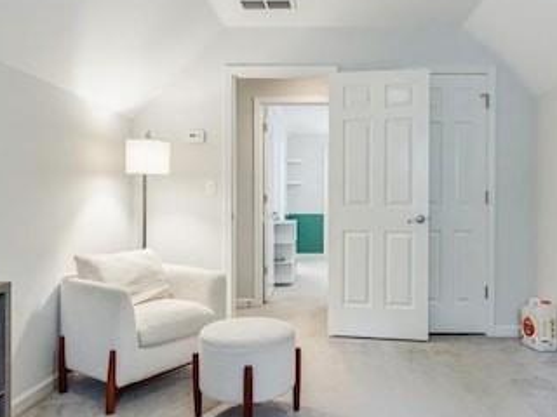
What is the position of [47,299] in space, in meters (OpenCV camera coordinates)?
(-1.21, 0.49, 2.64)

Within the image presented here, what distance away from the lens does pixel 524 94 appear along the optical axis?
3.50m

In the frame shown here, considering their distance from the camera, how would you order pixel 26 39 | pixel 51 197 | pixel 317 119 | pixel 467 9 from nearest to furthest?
pixel 26 39 < pixel 51 197 < pixel 467 9 < pixel 317 119

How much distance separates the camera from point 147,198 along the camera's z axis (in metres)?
3.79

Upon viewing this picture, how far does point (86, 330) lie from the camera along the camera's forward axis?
252 centimetres

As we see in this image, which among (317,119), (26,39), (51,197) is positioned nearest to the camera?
(26,39)

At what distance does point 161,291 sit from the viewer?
9.63 ft

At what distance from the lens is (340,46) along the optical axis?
3647 millimetres

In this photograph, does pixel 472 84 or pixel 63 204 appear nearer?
pixel 63 204

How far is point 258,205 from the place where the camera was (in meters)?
4.57

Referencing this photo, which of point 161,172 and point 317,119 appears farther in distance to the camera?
point 317,119

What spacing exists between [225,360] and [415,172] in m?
2.03

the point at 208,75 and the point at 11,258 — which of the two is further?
the point at 208,75

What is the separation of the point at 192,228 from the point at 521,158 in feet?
8.52

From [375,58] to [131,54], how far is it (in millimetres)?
1786

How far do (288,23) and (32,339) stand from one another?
2.69m

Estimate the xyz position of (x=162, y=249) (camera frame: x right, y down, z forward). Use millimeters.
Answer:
(-873, 314, 3753)

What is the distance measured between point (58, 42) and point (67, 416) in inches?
71.7

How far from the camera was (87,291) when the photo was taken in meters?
2.50

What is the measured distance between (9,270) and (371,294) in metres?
2.32

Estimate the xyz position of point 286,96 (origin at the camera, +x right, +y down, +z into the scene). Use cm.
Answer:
(10, -111, 468)

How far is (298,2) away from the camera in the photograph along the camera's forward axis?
3212 millimetres

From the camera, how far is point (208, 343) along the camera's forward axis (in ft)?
7.23
